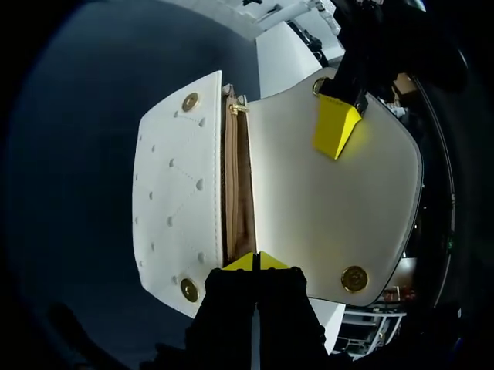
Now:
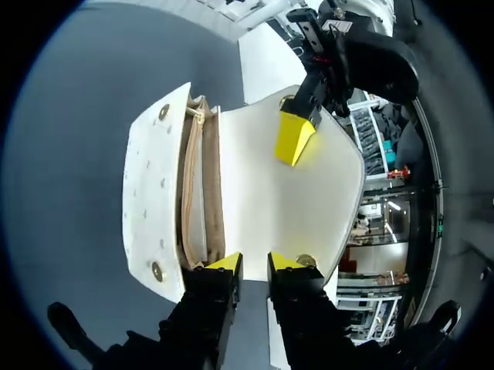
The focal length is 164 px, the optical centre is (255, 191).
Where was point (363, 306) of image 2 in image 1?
[367, 321]
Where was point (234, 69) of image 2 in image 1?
[250, 69]
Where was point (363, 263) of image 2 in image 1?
hidden
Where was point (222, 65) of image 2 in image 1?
[238, 64]
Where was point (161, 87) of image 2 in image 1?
[168, 82]
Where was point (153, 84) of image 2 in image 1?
[158, 78]
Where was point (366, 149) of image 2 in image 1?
hidden
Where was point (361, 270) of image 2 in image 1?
hidden
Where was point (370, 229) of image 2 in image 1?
hidden
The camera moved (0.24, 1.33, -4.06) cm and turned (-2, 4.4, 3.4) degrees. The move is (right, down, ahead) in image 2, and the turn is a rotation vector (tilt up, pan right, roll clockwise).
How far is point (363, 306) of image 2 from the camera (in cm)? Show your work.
Match in image 1: (367, 321)
Lens distortion: too large to triangulate
Depth ≈ 185.8 cm
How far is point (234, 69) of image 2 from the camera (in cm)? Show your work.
Match in image 1: (250, 69)
Lens distortion: too large to triangulate
Depth ≈ 40.5 cm
